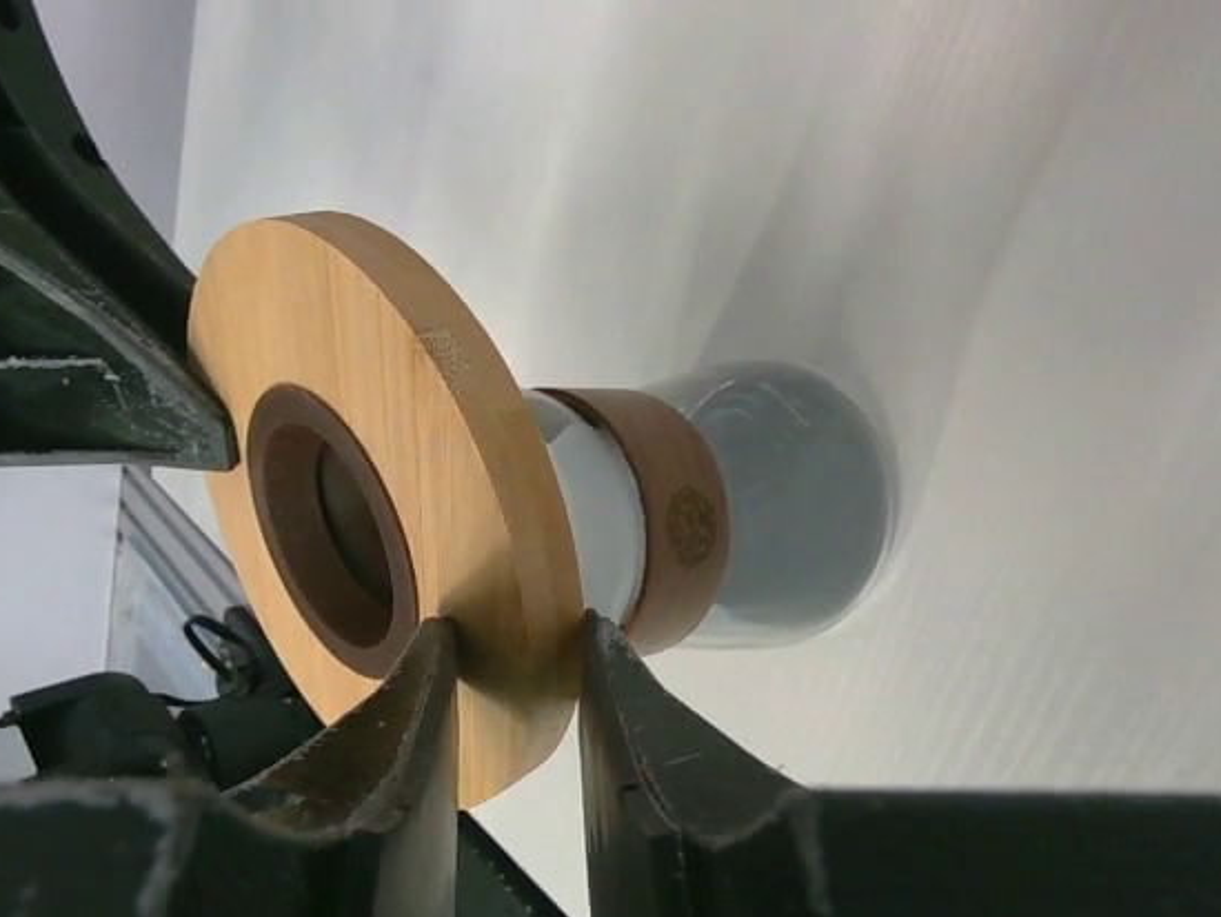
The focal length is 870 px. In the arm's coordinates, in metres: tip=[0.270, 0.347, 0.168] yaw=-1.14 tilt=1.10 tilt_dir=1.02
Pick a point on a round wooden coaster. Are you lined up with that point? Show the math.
Round wooden coaster: pixel (391, 500)
Where the gripper would land if it went straight down: (905, 576)
Offset right in the image ~ -0.015 m
Offset up in the image ~ 0.023 m
Image right, in the arm's axes = (cos(yaw), sin(yaw)) = (cos(-1.14), sin(-1.14)) = (0.418, -0.909)
Image up, in the arm's axes = (-sin(yaw), cos(yaw)) = (0.909, 0.418)
Move = offset right * image right + offset up * image up = -0.015 * (0.418, -0.909) + 0.023 * (0.909, 0.418) = (0.015, 0.023) m
Target = tip + move = (0.270, 0.347) + (0.015, 0.023) = (0.285, 0.370) m
Distance to move = sqrt(0.015**2 + 0.023**2) = 0.027 m
Lined up (within 0.02 m)? 0.027 >= 0.02, so no
